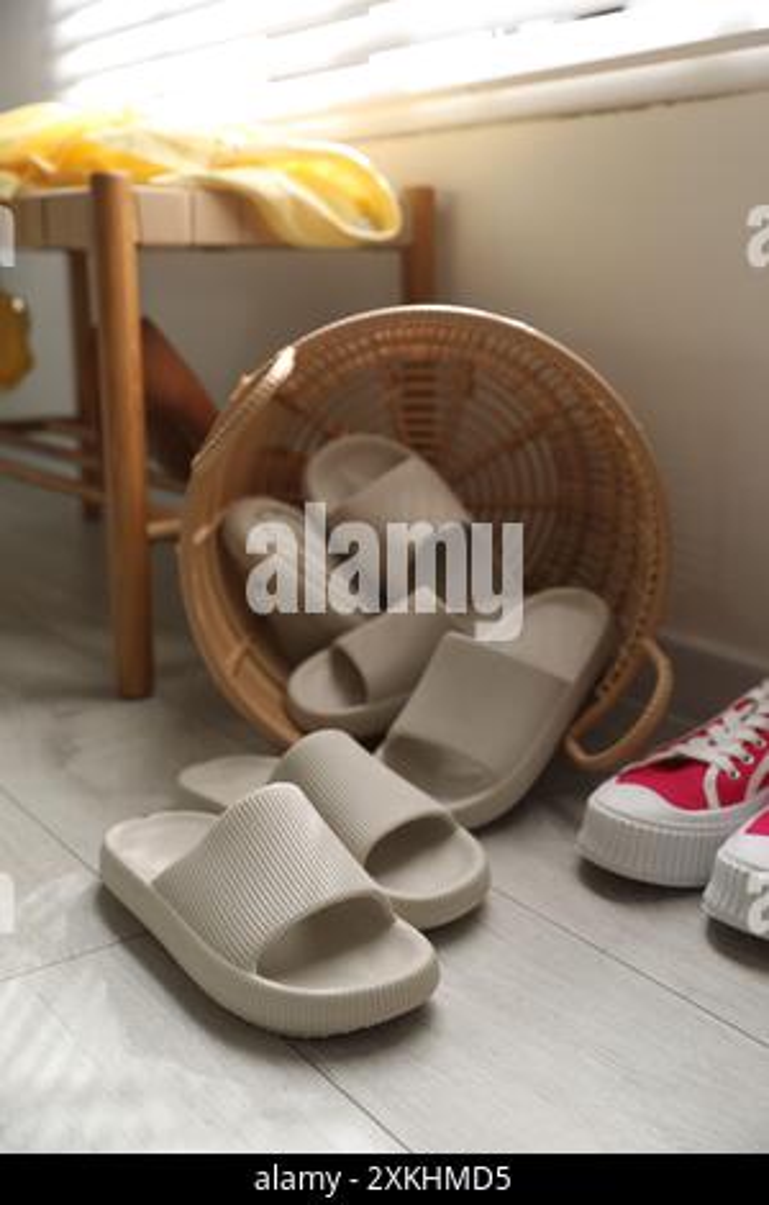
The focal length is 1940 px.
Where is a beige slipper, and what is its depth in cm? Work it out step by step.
Location: (270, 914)
Edges: (111, 829), (424, 1001)
Apparent size = sqrt((424 - 111)^2 + (1001 - 829)^2) = 357 px
Actual size: about 21.9 cm
Depth = focal length * actual size / apparent size = 1940 * 21.9 / 357 = 119.0 cm
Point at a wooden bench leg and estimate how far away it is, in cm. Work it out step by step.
Location: (124, 432)
Edges: (108, 175), (134, 693)
Apparent size = sqrt((134 - 108)^2 + (693 - 175)^2) = 519 px
Actual size: about 42.6 cm
Depth = focal length * actual size / apparent size = 1940 * 42.6 / 519 = 159.2 cm
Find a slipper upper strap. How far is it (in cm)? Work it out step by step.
Location: (262, 875)
Edges: (175, 908), (339, 842)
Apparent size = sqrt((339 - 175)^2 + (908 - 842)^2) = 177 px
Actual size: about 10.9 cm
Depth = focal length * actual size / apparent size = 1940 * 10.9 / 177 = 119.5 cm
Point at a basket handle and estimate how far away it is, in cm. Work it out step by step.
Location: (636, 729)
Edges: (580, 767), (670, 662)
Apparent size = sqrt((670 - 580)^2 + (767 - 662)^2) = 138 px
Actual size: about 10.0 cm
Depth = focal length * actual size / apparent size = 1940 * 10.0 / 138 = 140.6 cm
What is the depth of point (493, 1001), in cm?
120.2
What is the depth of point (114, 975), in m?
1.221
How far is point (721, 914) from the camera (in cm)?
125.7
